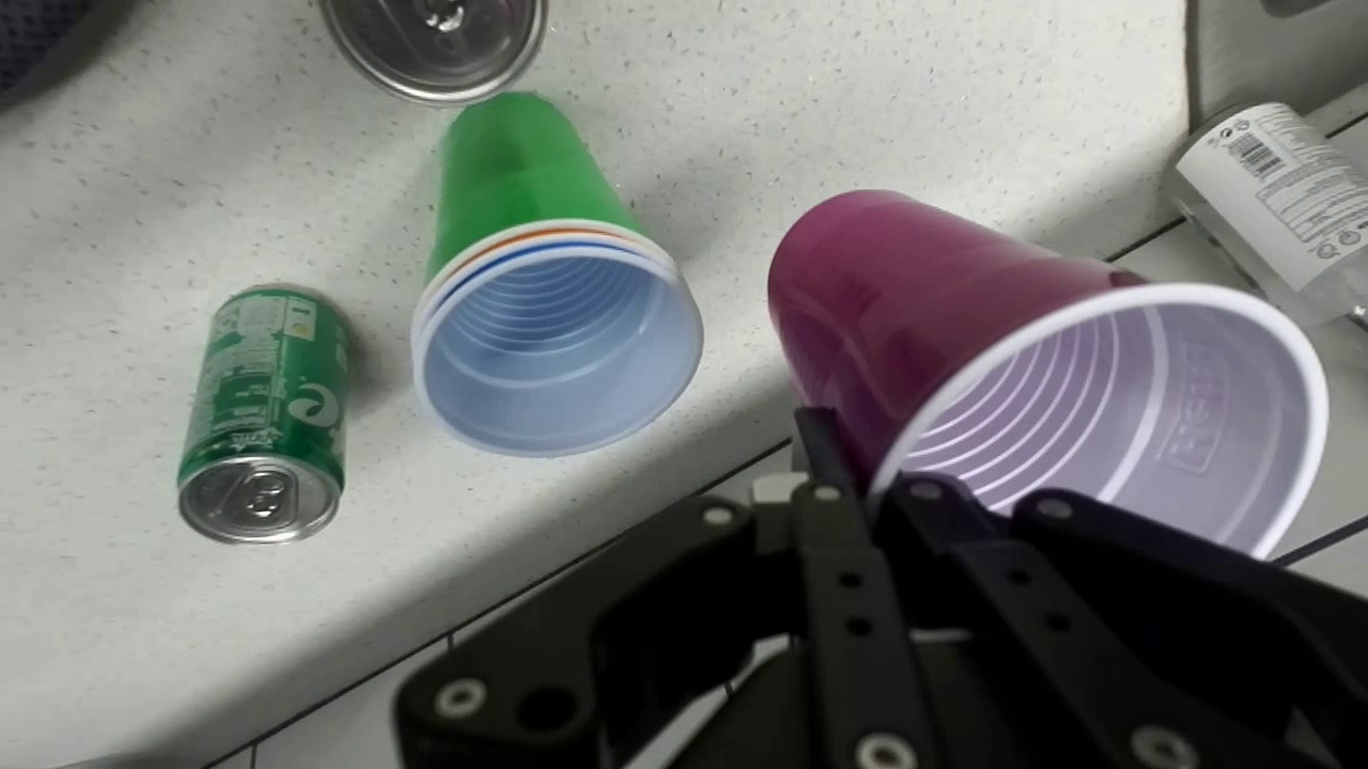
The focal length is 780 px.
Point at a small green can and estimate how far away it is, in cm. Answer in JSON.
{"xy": [267, 385], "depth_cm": 30.5}
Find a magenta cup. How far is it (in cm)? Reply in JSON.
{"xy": [886, 288], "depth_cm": 15.7}
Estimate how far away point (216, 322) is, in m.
0.338
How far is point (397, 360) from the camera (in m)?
0.413
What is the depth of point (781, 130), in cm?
36.7
